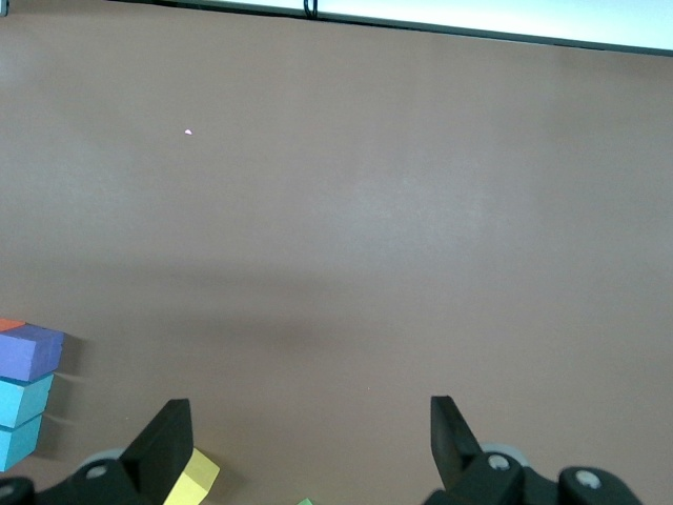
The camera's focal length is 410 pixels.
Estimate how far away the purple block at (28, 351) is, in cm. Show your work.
Real size ~ 7.8 cm
Edge pixels: (24, 379), (33, 327)
Size in the image = sqrt((33 - 24)**2 + (379 - 327)**2) = 53 px
Distance from the camera = focal length * real size / size in the image = 410 * 7.8 / 53 = 60.3 cm
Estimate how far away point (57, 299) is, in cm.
62.6
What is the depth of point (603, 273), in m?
0.61
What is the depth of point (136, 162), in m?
0.62
